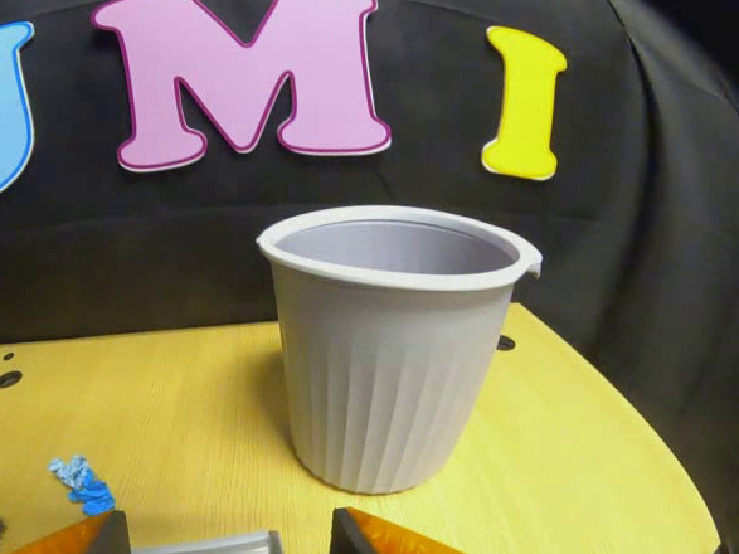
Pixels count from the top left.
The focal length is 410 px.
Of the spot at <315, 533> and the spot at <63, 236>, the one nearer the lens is the spot at <315, 533>.
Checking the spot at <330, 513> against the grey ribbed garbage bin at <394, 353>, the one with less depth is the grey ribbed garbage bin at <394, 353>.
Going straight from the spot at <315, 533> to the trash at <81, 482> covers 24 cm.
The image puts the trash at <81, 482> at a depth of 27 cm.
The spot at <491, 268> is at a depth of 38 cm.
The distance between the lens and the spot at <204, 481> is 33 cm.
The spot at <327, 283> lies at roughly 27 cm from the camera.
